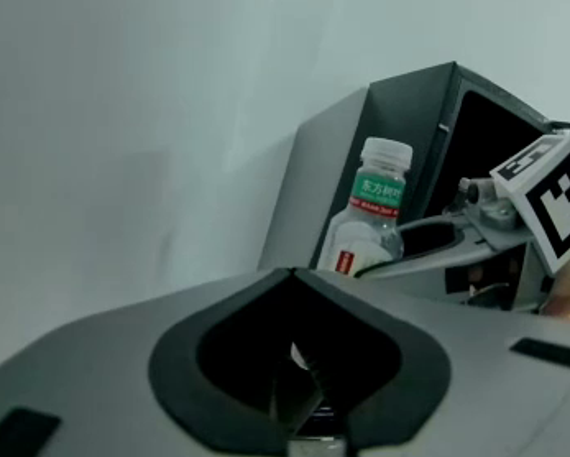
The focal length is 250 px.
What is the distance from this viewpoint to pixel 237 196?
656 millimetres

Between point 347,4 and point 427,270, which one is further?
point 347,4

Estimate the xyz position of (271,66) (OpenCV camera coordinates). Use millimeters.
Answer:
(-33, -385, 510)

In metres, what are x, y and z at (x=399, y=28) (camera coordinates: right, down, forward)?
(0.344, -0.551, 0.519)

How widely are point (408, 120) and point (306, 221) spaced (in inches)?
17.38

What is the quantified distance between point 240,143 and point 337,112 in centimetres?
28.8

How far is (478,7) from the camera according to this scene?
47.5 cm

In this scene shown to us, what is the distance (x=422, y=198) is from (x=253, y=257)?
0.498 metres

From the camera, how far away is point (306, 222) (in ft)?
2.560

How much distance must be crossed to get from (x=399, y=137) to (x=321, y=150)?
28.3 cm

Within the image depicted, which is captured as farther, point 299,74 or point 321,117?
point 321,117

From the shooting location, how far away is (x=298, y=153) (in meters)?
0.680

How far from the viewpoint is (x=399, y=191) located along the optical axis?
0.194 metres

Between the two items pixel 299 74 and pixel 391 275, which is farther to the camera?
pixel 299 74

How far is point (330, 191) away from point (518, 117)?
0.513m

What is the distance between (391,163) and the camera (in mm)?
187

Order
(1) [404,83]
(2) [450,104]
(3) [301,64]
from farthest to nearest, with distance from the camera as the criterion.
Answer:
(3) [301,64] > (1) [404,83] > (2) [450,104]

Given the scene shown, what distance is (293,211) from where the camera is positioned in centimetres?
75.9

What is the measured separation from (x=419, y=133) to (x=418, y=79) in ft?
0.401

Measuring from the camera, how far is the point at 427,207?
393 millimetres

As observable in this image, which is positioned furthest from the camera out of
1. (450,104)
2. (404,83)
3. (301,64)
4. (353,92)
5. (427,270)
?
(353,92)

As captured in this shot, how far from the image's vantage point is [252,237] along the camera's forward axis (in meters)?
0.713

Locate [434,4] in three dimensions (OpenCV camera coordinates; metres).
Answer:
(0.475, -0.644, 0.479)
